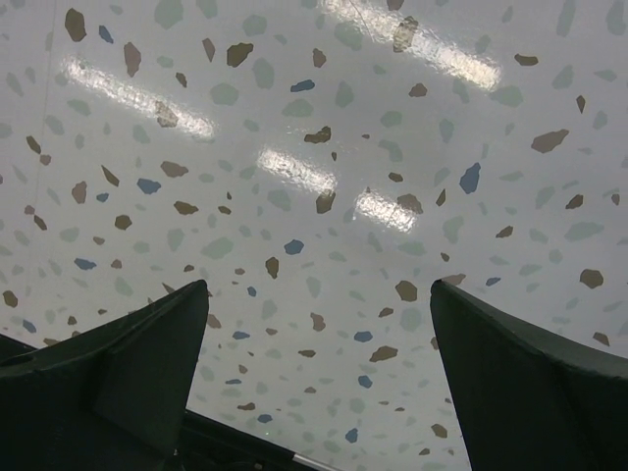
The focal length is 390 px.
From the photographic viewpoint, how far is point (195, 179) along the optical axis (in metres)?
0.288

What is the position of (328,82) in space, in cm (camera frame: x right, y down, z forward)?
(0.4, -10.3, 25.0)

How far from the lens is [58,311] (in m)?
0.358

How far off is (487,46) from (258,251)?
0.211 m

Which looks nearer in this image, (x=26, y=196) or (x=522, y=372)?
(x=522, y=372)

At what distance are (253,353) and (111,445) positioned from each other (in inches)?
11.00

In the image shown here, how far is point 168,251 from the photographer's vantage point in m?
0.317

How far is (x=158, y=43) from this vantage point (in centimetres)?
25.0

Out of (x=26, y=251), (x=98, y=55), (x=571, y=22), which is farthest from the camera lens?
(x=26, y=251)

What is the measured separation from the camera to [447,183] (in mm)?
268

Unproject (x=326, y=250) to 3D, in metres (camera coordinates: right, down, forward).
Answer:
(0.003, 0.007, 0.301)

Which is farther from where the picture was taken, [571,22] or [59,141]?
[59,141]

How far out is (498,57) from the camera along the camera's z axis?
232mm

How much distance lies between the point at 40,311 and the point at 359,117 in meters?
0.343

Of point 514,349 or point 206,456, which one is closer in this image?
point 514,349

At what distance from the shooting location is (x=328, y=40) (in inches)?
9.42

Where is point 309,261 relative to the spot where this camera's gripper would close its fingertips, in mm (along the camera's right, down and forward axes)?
(-8, -2, 157)

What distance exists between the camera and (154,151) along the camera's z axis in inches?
11.12

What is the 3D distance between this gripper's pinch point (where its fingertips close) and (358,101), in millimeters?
153

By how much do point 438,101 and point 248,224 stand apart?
161mm

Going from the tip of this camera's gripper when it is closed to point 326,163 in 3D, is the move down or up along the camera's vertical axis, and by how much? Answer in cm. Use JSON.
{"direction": "up", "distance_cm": 7.3}

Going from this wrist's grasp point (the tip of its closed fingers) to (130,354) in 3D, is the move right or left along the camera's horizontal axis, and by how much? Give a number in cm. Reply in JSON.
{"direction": "left", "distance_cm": 4.3}

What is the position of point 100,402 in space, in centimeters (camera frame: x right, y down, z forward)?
(-4.5, 3.2, 7.7)

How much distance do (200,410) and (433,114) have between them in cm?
35.4

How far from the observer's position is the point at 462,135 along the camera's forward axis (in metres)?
0.254

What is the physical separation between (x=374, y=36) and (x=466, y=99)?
0.070 meters

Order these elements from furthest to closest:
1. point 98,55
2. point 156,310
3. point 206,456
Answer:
point 206,456 > point 98,55 > point 156,310
